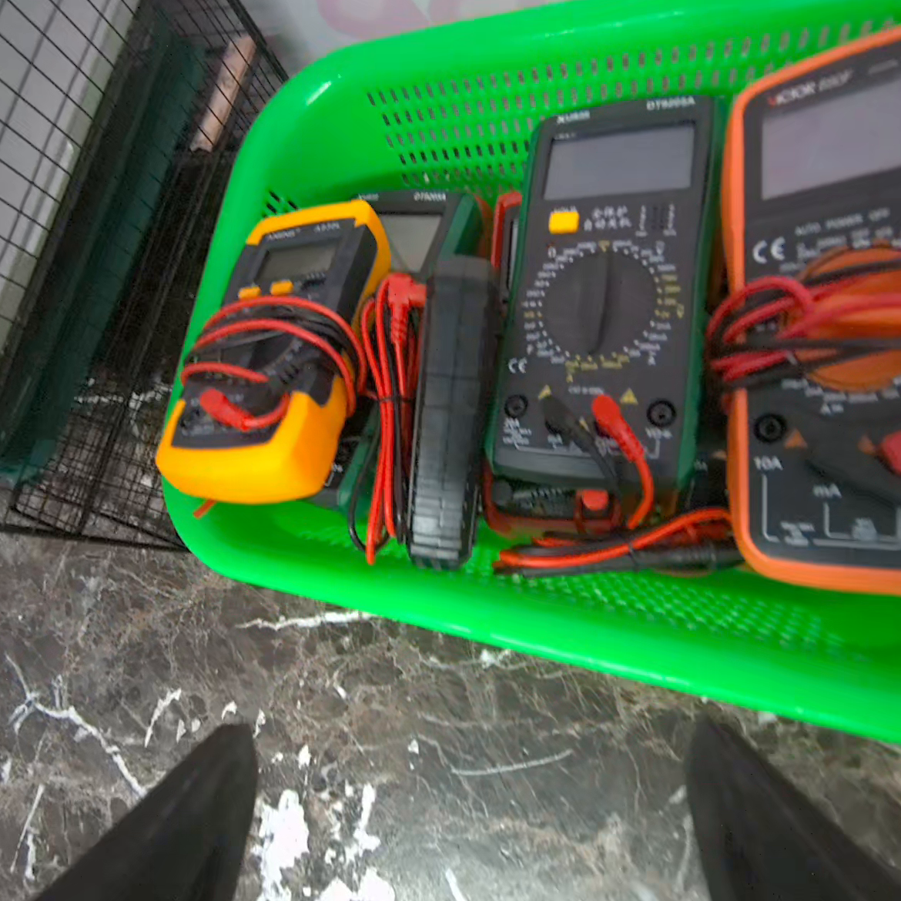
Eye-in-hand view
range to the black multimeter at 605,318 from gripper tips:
162 millimeters.
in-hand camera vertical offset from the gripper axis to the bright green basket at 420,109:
Up 122 millimeters.
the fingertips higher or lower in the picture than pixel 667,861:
Higher.
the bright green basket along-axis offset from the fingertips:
276 millimeters.
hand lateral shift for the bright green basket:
Left 29 millimeters.
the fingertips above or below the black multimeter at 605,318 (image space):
Below.
